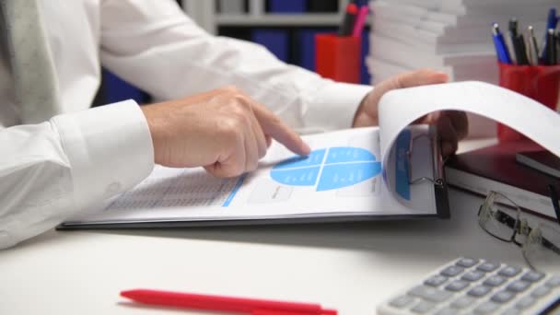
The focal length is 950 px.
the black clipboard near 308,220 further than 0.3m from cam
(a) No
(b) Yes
b

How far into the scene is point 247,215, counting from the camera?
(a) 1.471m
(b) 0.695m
b

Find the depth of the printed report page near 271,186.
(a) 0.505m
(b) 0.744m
b

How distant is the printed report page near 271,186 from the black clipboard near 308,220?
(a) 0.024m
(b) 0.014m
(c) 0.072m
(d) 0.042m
c

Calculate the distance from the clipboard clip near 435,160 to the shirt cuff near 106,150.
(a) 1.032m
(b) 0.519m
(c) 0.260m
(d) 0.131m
c

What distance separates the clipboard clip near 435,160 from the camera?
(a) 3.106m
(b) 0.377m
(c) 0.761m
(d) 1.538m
c

